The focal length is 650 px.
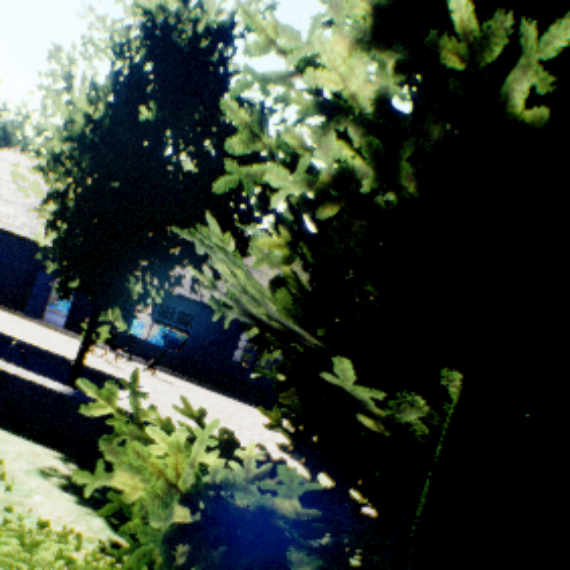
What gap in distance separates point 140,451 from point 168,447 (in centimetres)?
17

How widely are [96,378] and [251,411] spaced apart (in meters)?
7.29

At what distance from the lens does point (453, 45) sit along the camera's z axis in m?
3.32

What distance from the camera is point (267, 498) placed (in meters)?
3.14

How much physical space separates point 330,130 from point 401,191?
596 mm

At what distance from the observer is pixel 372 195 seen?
13.1 feet

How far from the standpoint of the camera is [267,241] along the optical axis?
466 centimetres

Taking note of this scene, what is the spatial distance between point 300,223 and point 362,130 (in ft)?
2.75

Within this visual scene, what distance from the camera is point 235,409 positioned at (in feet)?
77.0

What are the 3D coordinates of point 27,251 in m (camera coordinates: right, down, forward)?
(-12.36, -1.50, 30.29)

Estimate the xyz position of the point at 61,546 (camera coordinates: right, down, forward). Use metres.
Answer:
(-2.13, 2.49, 5.65)

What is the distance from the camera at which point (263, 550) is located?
351 cm

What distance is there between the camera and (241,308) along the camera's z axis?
4526 mm

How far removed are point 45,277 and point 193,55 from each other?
69.3 feet

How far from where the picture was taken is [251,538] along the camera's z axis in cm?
343

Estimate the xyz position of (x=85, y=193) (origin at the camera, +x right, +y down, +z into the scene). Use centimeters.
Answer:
(-331, -145, 1069)

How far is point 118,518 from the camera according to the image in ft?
23.5

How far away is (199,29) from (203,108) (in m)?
1.12
